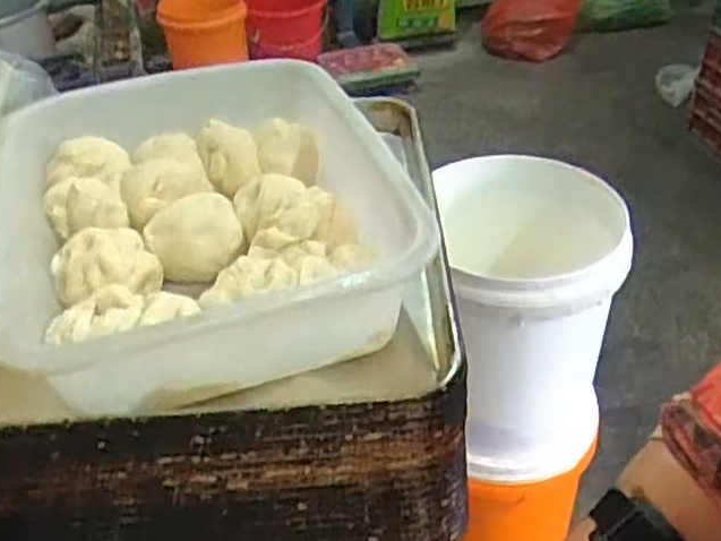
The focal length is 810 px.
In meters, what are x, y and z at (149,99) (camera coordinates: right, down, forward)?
(-0.178, -0.145, 0.692)

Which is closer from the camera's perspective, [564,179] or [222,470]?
[222,470]

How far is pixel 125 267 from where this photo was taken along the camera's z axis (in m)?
0.564

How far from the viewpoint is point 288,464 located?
485 millimetres

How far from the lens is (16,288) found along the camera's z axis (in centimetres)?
47.9

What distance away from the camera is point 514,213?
45.16 inches

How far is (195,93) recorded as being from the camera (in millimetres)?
685

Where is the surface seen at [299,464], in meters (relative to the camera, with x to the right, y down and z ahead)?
(-0.036, 0.116, 0.486)

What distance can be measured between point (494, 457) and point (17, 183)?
79.7 centimetres

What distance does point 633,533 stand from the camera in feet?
1.310

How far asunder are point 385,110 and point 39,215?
0.339 meters

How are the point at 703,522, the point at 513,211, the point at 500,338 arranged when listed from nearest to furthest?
the point at 703,522
the point at 500,338
the point at 513,211

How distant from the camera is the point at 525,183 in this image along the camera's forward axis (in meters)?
1.158

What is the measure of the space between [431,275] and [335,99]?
0.198 m

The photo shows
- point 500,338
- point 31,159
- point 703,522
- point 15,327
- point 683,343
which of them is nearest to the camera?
point 703,522

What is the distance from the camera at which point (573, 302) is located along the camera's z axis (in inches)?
39.32

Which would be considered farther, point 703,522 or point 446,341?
point 446,341

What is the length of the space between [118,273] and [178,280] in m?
0.050

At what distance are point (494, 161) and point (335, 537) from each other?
780 millimetres

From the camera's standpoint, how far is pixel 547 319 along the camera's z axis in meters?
1.003

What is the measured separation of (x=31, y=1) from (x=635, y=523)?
2.265 meters

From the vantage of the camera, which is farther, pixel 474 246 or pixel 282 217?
pixel 474 246

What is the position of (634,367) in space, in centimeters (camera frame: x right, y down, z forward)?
(65.1, 23.0, 188.6)
